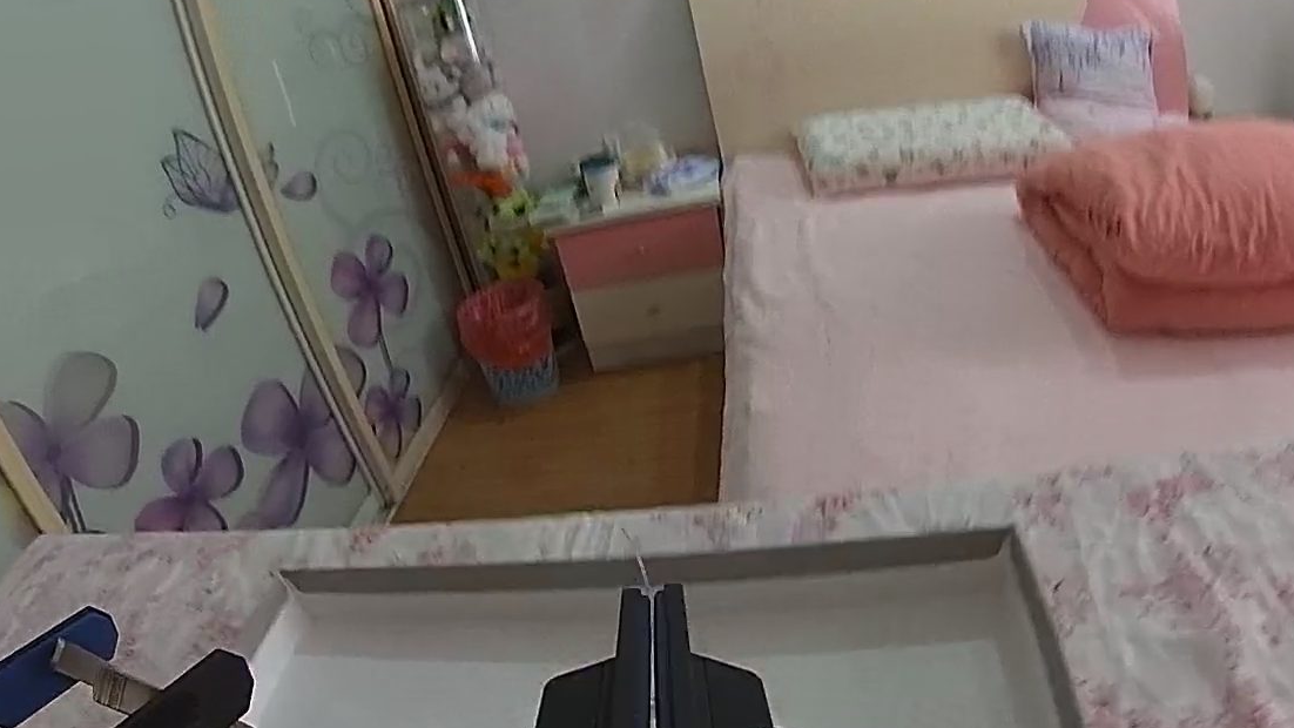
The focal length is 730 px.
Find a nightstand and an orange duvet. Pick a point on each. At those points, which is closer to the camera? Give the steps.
Nightstand: at (642, 265), depth ≈ 187.7 cm
Orange duvet: at (1230, 223), depth ≈ 74.9 cm
Compare the depths: 74.9 < 187.7
Closer: orange duvet
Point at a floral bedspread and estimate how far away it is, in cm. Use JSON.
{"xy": [1211, 588], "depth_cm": 22.4}
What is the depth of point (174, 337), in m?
1.108
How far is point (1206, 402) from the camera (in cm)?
74.7
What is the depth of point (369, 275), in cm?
173.9
